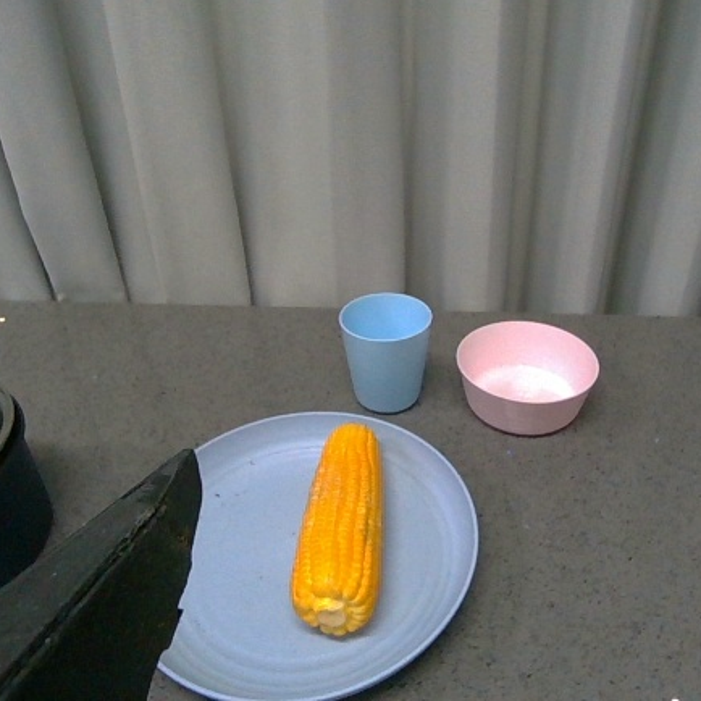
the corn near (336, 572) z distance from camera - 358 millimetres
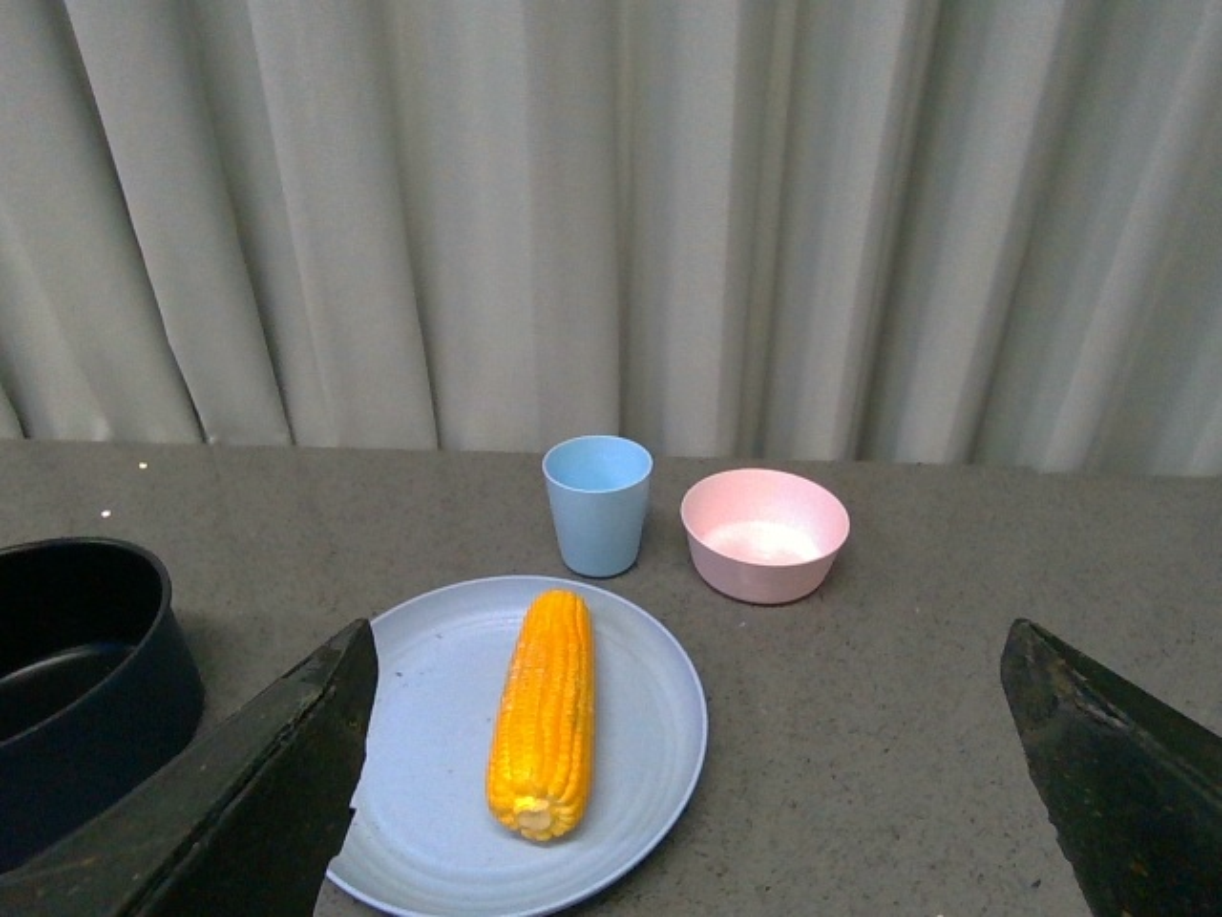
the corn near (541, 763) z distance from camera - 358 millimetres
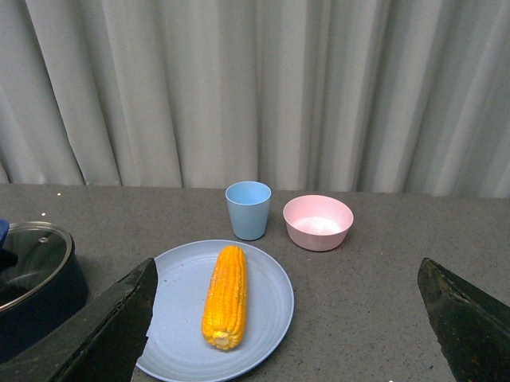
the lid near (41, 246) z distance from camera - 455 millimetres
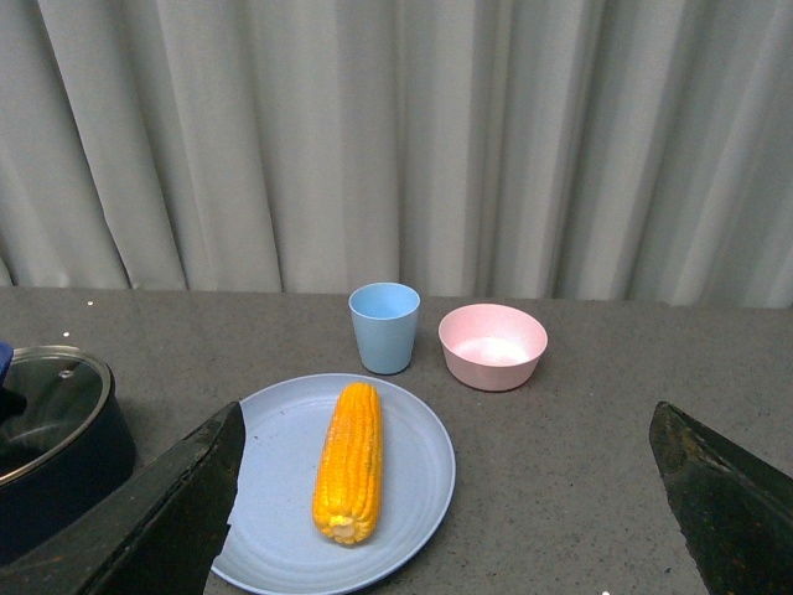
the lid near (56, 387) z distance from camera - 456 millimetres
